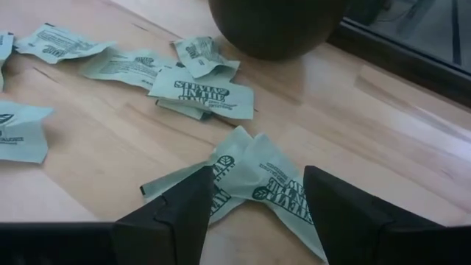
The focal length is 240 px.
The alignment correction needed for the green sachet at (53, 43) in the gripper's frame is 13.4 cm left and 5.6 cm up.
